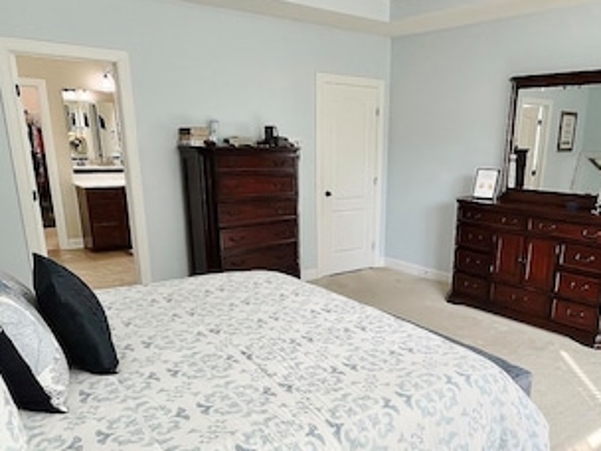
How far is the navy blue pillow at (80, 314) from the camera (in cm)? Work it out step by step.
Endpoints: (39, 254), (108, 375)
True size ≈ 45.4 cm
Size in pixels = √((108 - 39)² + (375 - 254)²) = 139 px
Focal length ≈ 510 px
Depth = focal length × true size / size in pixels = 510 × 45.4 / 139 = 166.6 cm
